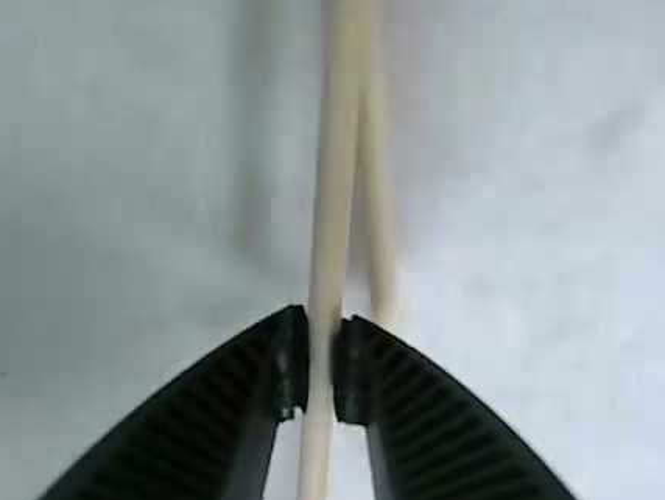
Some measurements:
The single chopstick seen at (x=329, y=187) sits 12.2 cm from the camera.
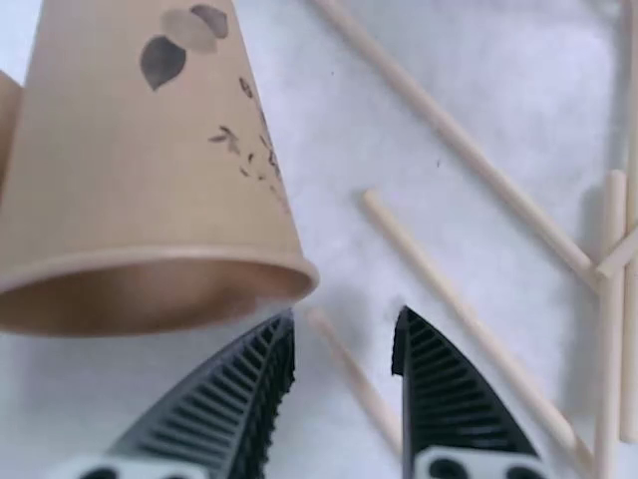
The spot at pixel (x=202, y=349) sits 14.5 cm from the camera.
